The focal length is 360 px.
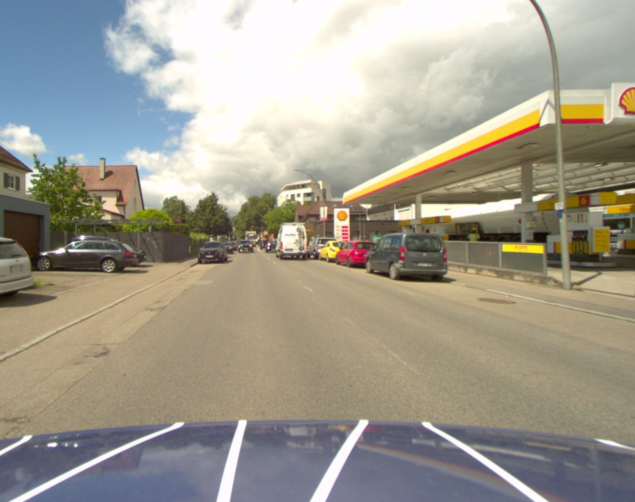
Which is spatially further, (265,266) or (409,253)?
(265,266)

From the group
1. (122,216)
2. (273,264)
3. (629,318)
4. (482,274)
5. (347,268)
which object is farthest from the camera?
(122,216)

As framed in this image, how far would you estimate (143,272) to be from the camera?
16.0 meters

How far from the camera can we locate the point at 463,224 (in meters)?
27.5

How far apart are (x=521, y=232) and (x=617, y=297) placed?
39.1 feet

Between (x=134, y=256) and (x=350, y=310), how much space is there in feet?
36.0

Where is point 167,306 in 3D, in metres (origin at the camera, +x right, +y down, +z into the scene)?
(-3.91, 1.43, 8.60)

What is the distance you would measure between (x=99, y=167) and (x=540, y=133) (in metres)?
42.1

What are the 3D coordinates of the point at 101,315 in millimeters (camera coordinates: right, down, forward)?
(-5060, 1527, 7508)

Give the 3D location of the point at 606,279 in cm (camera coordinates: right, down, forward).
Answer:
(924, 92, 1431)

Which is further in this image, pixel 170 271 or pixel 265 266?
pixel 265 266

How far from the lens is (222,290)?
11.4 metres

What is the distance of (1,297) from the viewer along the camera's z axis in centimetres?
656

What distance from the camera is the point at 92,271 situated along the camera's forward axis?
15.3m

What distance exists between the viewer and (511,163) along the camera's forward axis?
19.6m

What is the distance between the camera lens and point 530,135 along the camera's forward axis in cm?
1374

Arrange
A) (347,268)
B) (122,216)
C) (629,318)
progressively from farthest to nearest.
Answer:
(122,216), (347,268), (629,318)

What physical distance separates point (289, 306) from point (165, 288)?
18.2ft

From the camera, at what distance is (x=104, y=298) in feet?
30.5

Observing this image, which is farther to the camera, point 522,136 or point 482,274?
point 482,274

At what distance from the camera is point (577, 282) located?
13779 millimetres

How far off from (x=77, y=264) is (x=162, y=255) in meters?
7.56

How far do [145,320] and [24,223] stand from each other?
12823 mm
